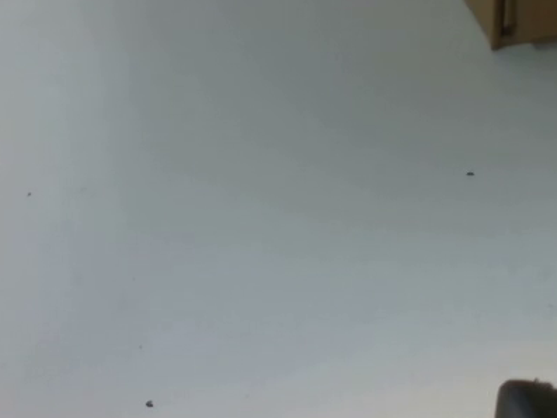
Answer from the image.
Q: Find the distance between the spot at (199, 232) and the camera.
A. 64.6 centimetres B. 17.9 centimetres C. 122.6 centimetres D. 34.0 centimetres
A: D
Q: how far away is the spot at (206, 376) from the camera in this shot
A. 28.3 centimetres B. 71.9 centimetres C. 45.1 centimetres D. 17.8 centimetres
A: A
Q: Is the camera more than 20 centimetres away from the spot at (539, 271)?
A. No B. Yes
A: B
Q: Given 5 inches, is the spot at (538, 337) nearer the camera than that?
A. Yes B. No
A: B
